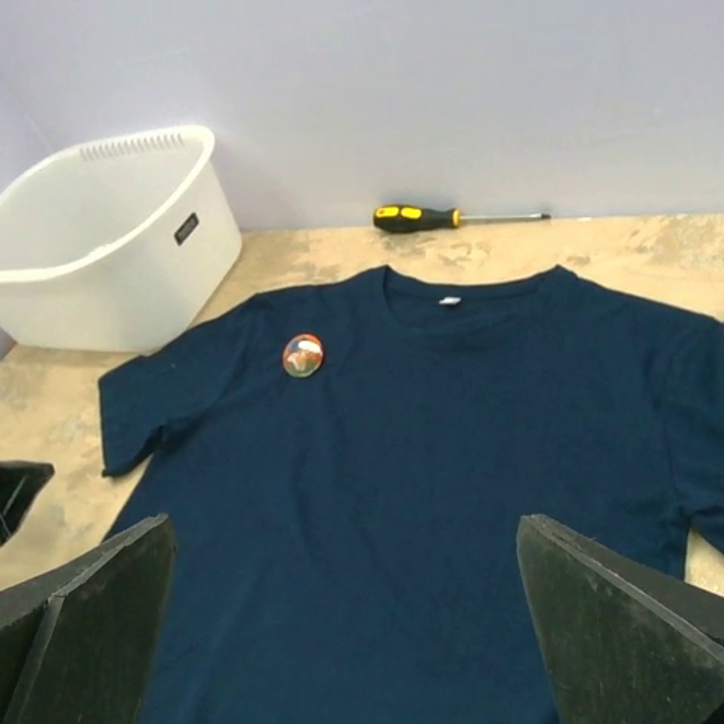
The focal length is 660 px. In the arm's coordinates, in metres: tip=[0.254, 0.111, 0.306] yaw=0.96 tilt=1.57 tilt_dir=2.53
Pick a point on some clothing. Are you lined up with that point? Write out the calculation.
Clothing: pixel (549, 395)
Where the gripper would land if it went straight down: below the image
Offset right in the image ≈ 0.078 m
Offset up in the image ≈ 0.291 m
Image right, in the arm's axes = (cos(yaw), sin(yaw)) = (cos(0.96), sin(0.96)) = (0.574, 0.819)
Image up, in the arm's axes = (-sin(yaw), cos(yaw)) = (-0.819, 0.574)
Move = offset right × image right + offset up × image up = 0.078 × (0.574, 0.819) + 0.291 × (-0.819, 0.574) = (-0.194, 0.231) m
Target = tip + move = (0.254, 0.111) + (-0.194, 0.231) = (0.060, 0.342) m
Distance to move = √((-0.194)² + 0.231²) = 0.302 m
Lined up (within 0.02 m)? 0.302 ≥ 0.02, so no
